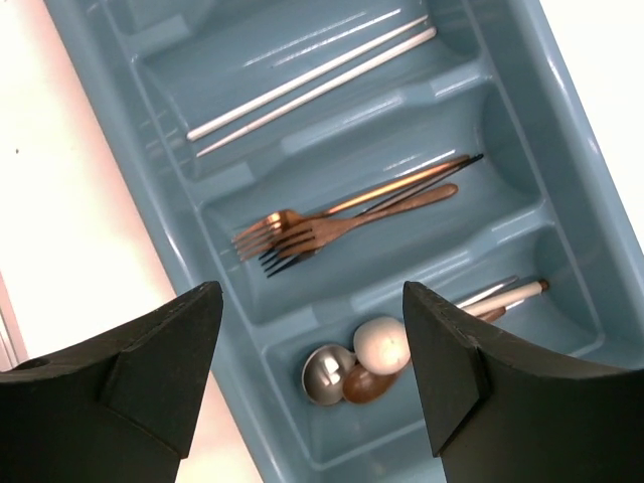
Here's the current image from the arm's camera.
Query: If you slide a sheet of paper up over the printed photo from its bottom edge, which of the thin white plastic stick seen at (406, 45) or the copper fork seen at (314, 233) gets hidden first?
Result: the copper fork
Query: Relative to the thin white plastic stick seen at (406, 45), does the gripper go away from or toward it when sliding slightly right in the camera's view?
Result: toward
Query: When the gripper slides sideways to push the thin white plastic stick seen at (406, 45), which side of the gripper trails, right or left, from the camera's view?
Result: left
